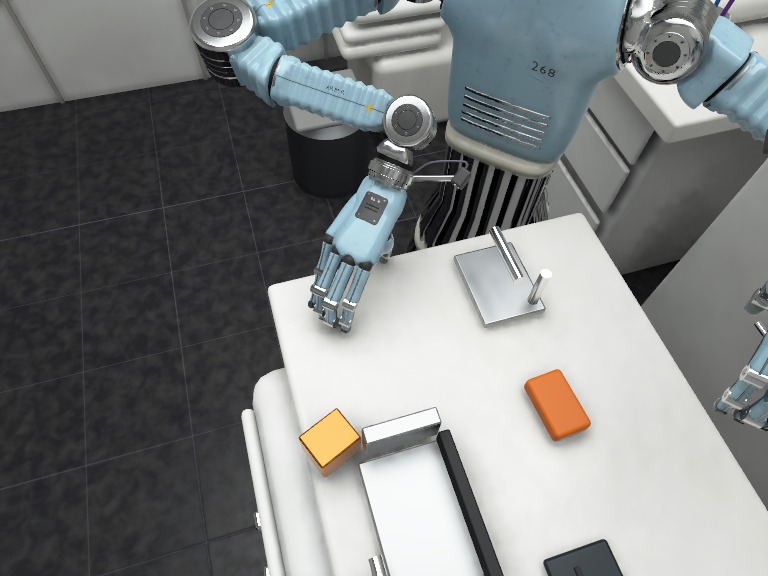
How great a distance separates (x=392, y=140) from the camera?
2.389 feet

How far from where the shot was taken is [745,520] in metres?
0.69

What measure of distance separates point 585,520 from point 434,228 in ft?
2.33

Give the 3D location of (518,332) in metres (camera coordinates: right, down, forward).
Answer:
(0.197, 0.065, 0.812)

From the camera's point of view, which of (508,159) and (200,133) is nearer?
(508,159)

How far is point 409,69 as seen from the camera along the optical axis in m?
2.05

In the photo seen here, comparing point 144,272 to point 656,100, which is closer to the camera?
point 656,100

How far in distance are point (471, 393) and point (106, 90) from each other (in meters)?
2.31

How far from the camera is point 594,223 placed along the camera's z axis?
1.68m

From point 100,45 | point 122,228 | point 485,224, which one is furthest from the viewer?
point 100,45

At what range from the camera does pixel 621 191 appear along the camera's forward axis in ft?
5.13

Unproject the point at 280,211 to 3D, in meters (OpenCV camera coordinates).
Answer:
(-0.389, -0.287, 2.088)

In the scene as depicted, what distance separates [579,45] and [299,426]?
640mm

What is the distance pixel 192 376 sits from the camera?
68.30 inches

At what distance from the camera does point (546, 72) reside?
32.40 inches

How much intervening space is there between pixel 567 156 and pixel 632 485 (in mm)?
1253

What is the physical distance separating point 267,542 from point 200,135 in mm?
1934

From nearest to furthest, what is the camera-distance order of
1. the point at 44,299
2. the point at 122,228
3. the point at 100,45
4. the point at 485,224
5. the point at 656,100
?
the point at 485,224 → the point at 656,100 → the point at 44,299 → the point at 122,228 → the point at 100,45

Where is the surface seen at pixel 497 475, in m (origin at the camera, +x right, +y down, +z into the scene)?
(0.144, 0.238, 0.705)

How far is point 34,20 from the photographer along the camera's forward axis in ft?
6.78

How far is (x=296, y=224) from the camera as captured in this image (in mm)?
2058

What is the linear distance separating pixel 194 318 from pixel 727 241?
155.3 centimetres

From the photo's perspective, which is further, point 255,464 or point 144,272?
point 144,272
